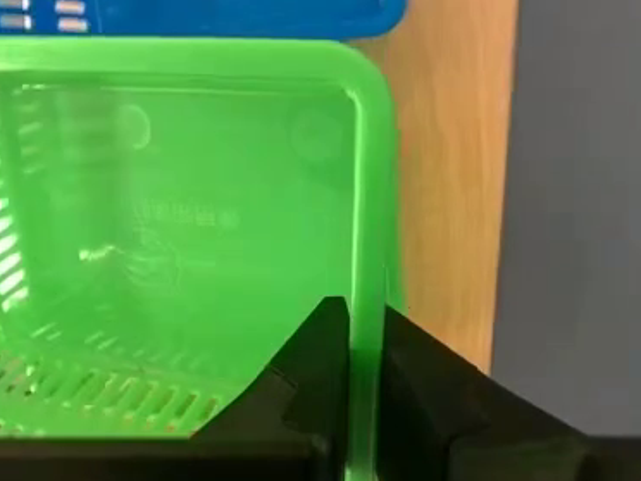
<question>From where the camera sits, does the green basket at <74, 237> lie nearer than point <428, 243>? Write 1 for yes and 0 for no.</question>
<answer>1</answer>
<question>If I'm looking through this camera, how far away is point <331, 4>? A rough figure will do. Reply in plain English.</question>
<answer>I'd estimate 9 inches.</answer>
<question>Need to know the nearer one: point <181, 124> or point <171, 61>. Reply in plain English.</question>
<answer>The closer one is point <171, 61>.</answer>
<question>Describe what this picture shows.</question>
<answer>A dark gripper is at the rim of an empty green basket on a wooden surface, with part of a blue object behind it and a grey area to the right.</answer>
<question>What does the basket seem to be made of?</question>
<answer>Shiny plastic</answer>
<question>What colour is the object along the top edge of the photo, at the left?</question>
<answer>It is blue.</answer>
